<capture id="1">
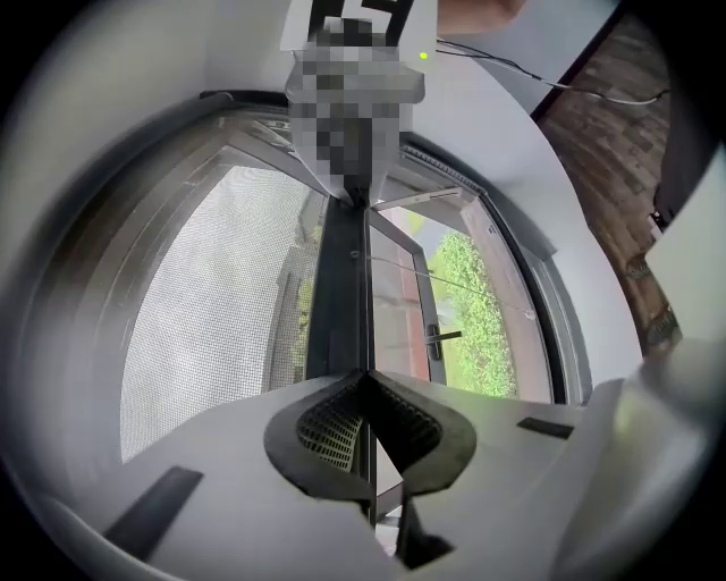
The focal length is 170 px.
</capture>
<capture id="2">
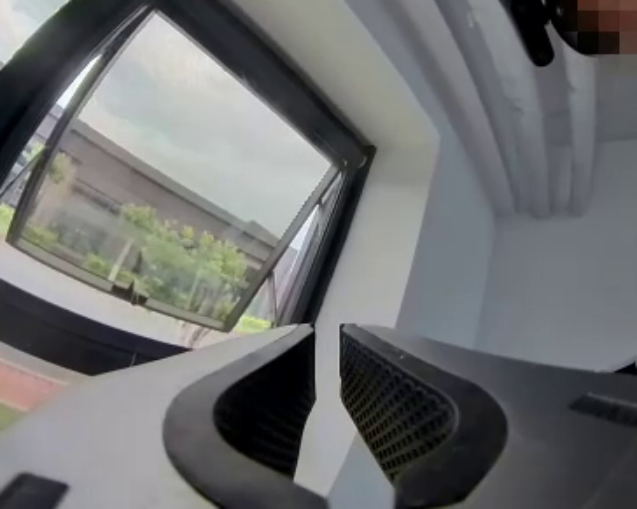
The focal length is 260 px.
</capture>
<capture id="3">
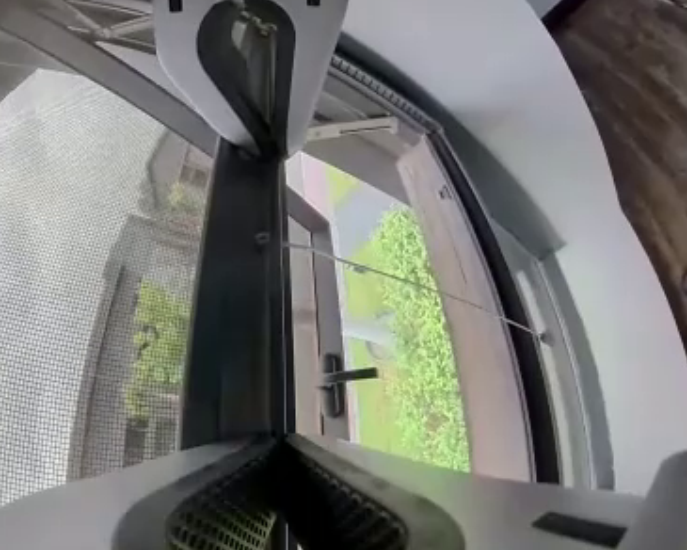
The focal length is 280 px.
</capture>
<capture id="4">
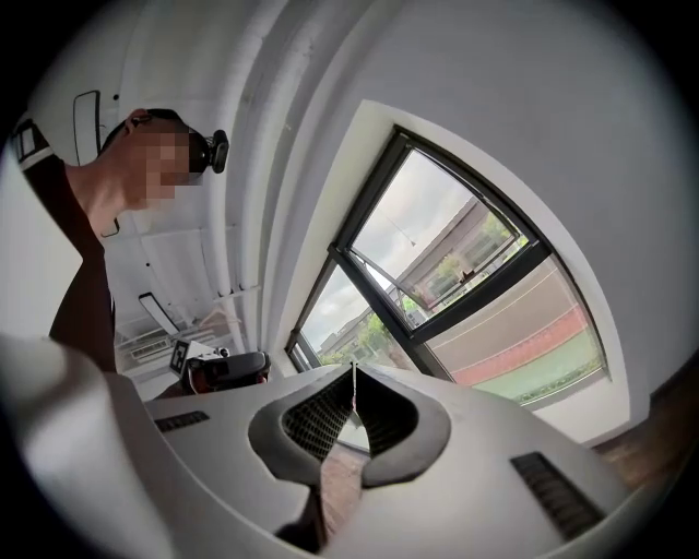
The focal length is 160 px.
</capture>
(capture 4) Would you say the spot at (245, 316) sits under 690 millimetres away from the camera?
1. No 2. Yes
1.
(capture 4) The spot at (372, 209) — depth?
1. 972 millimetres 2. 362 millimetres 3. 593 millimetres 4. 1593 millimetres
1.
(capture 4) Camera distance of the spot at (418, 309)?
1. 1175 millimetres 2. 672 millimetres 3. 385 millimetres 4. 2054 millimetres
1.
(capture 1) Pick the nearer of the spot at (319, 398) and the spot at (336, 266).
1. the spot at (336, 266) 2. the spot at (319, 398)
2.
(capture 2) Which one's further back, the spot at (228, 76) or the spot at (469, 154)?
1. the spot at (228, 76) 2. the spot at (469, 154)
2.
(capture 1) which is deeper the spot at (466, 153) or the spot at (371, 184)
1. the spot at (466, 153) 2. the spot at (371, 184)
1.
